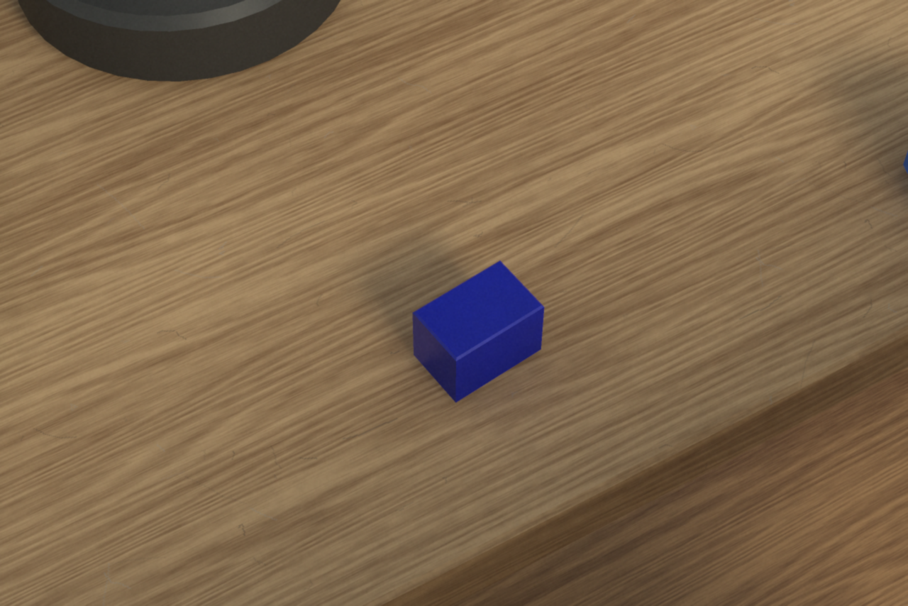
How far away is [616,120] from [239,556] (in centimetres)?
22.6

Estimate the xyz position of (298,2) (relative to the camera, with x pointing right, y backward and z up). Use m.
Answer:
(-0.059, -0.669, 0.114)

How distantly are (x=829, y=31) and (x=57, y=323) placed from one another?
0.319 metres

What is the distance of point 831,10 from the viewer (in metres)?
0.702

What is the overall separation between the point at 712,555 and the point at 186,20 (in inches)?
31.01

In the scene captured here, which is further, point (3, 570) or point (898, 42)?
point (898, 42)

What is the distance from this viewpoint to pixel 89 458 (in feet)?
1.904

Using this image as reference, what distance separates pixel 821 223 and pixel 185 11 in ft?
0.807

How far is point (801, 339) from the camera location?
609 mm

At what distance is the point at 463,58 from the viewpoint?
686mm

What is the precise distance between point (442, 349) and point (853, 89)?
211mm

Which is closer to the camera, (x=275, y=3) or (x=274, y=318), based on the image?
(x=274, y=318)

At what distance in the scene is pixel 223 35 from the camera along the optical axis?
2.161ft

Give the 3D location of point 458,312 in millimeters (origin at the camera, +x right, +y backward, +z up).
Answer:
(2, -583, -3)

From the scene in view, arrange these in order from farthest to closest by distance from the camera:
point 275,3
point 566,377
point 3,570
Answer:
1. point 275,3
2. point 566,377
3. point 3,570

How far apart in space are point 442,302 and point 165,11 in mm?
163

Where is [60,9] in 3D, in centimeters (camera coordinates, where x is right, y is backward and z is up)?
(-14.7, -65.9, 11.0)

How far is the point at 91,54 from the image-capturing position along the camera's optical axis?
2.201 feet

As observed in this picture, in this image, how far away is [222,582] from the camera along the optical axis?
55.4 centimetres

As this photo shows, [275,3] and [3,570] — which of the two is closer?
[3,570]

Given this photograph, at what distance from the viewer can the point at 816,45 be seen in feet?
2.267

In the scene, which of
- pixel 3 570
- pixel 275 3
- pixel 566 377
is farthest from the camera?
pixel 275 3

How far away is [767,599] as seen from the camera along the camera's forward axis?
130.0 centimetres
